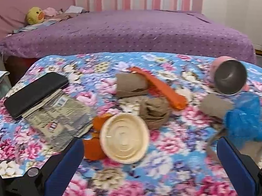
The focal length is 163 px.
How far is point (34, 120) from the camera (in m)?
0.215
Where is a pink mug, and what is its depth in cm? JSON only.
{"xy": [230, 77], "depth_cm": 33.6}
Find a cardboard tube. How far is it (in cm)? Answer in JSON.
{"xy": [131, 85], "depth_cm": 28.9}
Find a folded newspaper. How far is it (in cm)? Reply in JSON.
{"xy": [60, 121], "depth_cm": 22.3}
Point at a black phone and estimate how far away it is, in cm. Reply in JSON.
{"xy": [36, 94], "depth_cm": 27.1}
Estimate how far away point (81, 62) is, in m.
0.414
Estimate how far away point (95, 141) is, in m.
0.186
